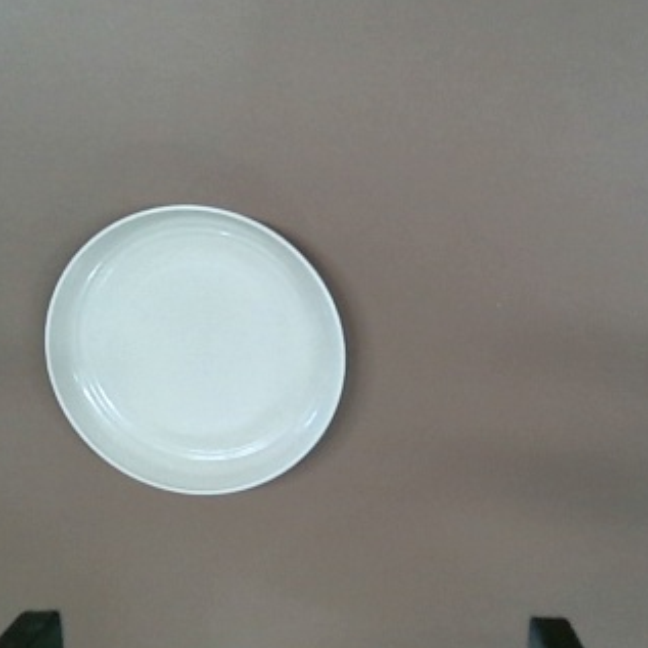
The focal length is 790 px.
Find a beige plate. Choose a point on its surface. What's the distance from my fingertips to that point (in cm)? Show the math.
Where the fingertips would meet: pixel (302, 634), depth ≈ 16.4 cm
Beige plate: pixel (197, 350), depth ≈ 53.9 cm
Forward = object depth − fingertip depth = 53.9 − 16.4 = 37.5 cm
Right of the fingertips ≈ -9.6 cm
Down from the fingertips ≈ -5.7 cm
Total distance = √(forward² + right² + down²) = √(37.5² + (-9.6)² + (-5.7)²) = 39.1 cm
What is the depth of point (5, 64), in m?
0.498
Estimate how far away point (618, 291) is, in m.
0.521
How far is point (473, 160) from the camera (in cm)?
50.2
